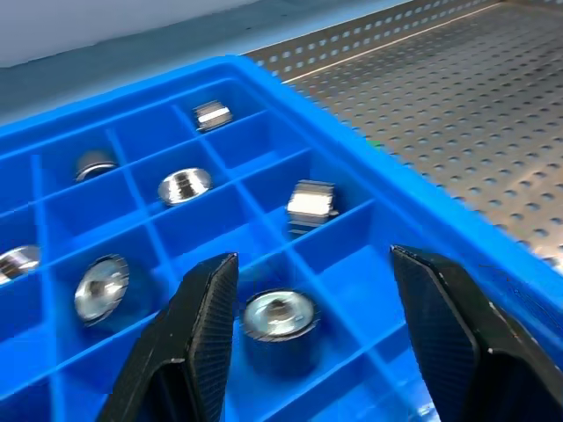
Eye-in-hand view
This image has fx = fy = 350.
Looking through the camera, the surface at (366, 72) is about thirty-seven centimetres away.
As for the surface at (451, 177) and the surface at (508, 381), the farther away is the surface at (451, 177).
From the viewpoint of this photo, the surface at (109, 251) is eighteen centimetres away.
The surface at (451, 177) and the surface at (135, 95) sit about twenty-three centimetres from each other.
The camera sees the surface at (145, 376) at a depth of six centimetres.
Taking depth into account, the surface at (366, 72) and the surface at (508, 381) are thirty-six centimetres apart.
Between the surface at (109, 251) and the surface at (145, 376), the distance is fourteen centimetres.
